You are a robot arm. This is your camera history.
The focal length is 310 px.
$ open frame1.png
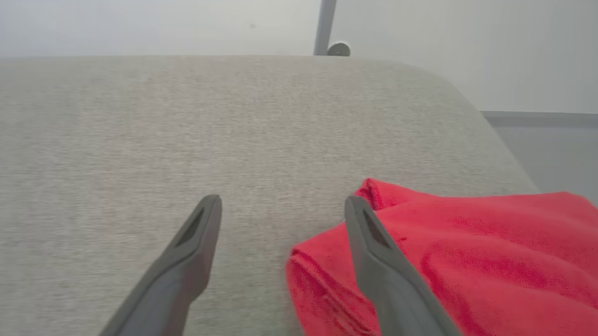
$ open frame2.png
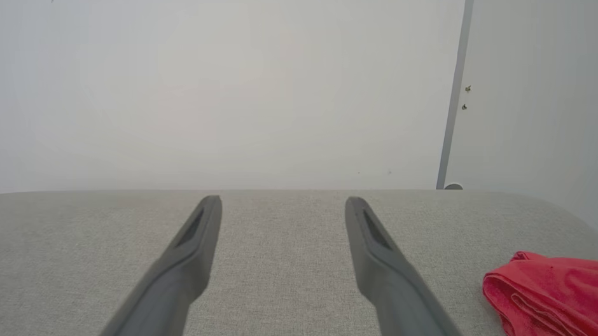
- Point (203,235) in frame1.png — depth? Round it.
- It's roughly 3 in from the lens.
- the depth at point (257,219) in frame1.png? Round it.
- 7 in.
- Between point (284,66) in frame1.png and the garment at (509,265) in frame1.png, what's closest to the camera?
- Closer: the garment at (509,265) in frame1.png
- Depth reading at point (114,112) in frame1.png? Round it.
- Depth: 9 in.
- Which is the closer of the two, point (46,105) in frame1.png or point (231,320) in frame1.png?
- Point (231,320) in frame1.png is nearer.
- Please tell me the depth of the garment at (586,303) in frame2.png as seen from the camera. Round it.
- 10 in, roughly.
